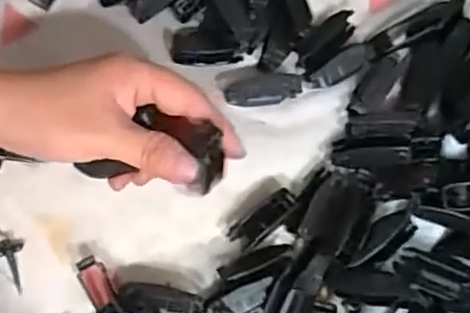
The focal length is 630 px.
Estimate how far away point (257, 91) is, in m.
0.41
